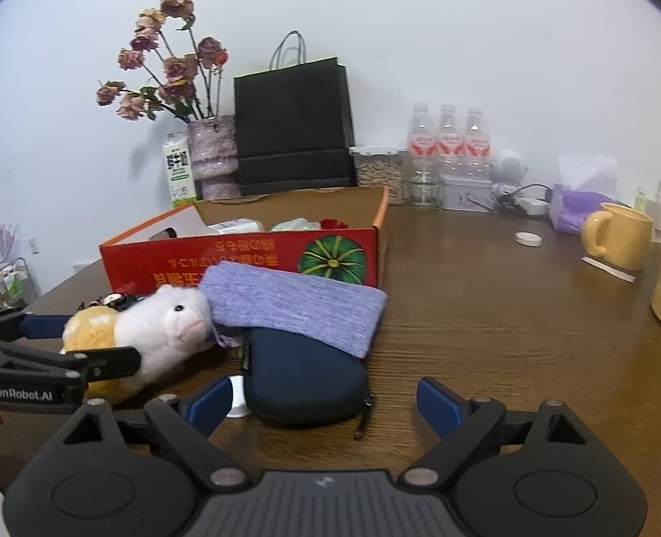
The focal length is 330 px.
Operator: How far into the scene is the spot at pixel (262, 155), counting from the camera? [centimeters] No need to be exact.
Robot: Around 69 centimeters
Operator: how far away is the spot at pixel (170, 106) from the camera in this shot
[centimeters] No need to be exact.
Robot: Around 69 centimeters
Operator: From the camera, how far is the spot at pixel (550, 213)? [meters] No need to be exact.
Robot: Around 0.53 meters
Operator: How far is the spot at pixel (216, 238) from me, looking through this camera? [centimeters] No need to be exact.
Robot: Around 29 centimeters
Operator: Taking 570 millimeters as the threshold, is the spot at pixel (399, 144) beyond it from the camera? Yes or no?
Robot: Yes
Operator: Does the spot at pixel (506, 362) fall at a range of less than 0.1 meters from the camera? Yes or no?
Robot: No
